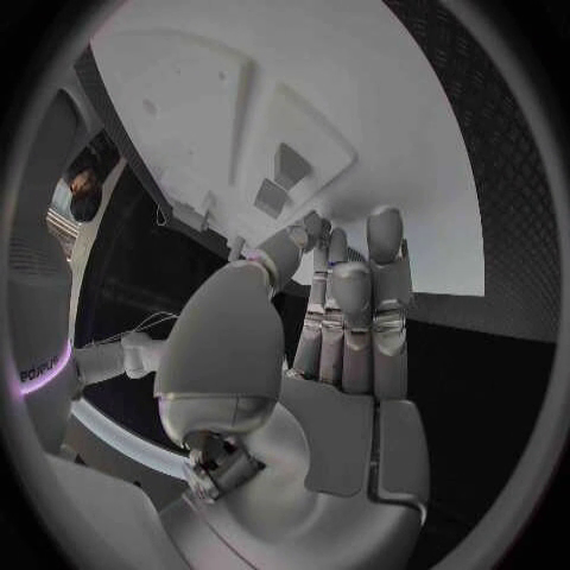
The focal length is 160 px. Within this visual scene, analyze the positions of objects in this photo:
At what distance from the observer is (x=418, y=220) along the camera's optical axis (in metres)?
0.09

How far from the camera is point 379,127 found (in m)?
0.06

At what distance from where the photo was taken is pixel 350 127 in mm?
63

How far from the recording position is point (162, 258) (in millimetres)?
603

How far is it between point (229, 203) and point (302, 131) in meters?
0.15

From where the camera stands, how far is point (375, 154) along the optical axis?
68 millimetres

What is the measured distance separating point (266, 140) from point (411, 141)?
80 mm

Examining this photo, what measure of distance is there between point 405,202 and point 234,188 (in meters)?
0.15

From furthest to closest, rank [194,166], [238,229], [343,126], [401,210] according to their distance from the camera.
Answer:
[238,229] → [194,166] → [401,210] → [343,126]

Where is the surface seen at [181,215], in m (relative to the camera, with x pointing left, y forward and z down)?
(0.181, 0.230, -0.093)

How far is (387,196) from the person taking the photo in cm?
8.7

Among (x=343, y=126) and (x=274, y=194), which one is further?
(x=274, y=194)

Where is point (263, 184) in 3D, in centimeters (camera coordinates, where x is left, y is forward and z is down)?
(1.8, 11.0, -5.9)

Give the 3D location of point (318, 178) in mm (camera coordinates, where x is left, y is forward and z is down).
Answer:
(-19, 92, -53)

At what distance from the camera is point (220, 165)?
120mm

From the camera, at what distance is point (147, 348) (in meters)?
0.34

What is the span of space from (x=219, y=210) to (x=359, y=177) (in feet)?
0.69

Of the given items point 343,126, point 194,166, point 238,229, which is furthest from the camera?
point 238,229

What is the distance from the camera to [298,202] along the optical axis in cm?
12.2

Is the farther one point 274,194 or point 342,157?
point 274,194

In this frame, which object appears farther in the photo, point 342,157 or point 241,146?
point 241,146

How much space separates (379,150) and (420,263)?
0.10m
